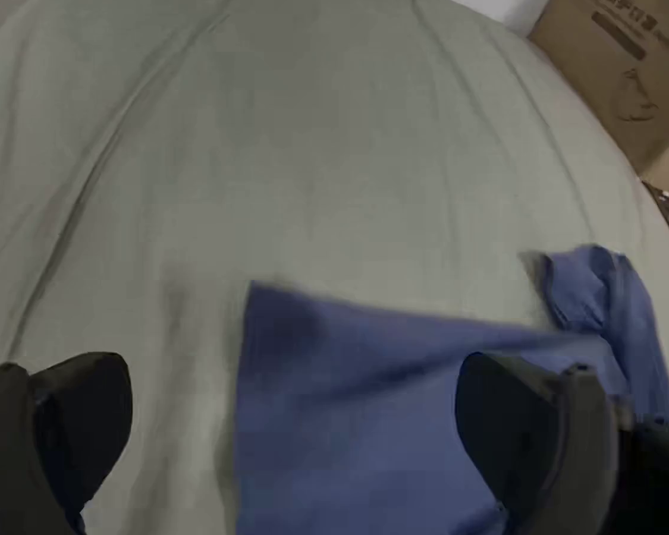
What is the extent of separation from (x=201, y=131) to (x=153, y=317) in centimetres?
14.0

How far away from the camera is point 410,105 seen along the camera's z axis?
0.318 meters

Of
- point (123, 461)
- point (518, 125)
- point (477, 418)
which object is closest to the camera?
point (477, 418)

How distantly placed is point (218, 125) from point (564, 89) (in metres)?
0.814

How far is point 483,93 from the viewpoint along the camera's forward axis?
1.317 ft

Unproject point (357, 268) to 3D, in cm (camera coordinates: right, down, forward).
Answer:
(1.4, 0.1, 20.9)

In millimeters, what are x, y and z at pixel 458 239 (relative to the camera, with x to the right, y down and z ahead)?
(94, -18, 249)

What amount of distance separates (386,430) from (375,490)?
1.29 inches

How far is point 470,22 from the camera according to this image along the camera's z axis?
612 mm

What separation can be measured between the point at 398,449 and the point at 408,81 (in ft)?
1.175

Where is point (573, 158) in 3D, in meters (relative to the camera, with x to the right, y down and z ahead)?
(0.364, -0.143, 0.413)

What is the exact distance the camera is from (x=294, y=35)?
321mm

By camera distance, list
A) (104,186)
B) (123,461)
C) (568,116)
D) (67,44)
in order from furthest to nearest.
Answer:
(568,116), (67,44), (104,186), (123,461)

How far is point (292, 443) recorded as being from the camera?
152 millimetres

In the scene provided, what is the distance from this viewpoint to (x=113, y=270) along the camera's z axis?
0.513 ft

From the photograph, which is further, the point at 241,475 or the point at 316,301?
the point at 316,301

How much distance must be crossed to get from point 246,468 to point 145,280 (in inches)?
4.26

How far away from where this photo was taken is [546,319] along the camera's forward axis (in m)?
0.243

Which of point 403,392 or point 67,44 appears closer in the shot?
point 403,392

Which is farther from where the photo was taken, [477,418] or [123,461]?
[123,461]

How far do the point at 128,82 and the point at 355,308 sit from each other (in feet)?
0.826

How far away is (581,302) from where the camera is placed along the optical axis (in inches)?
9.92

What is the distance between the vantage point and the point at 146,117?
0.206 m
